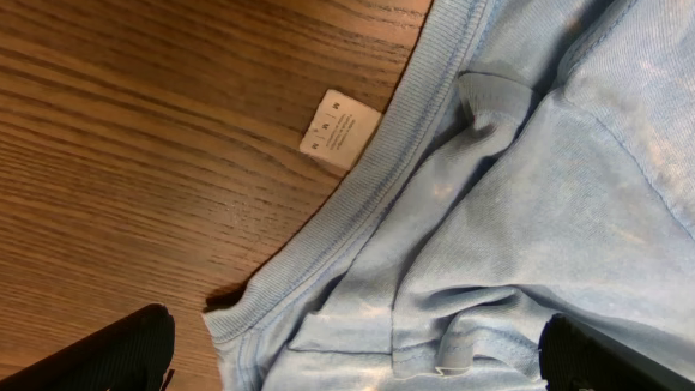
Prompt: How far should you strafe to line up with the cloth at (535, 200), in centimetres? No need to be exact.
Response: right: 7 centimetres

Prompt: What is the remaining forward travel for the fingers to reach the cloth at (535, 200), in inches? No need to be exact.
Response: around 2 inches

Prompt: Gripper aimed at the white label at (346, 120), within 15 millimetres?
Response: no

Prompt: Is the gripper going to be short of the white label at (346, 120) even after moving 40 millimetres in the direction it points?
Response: yes

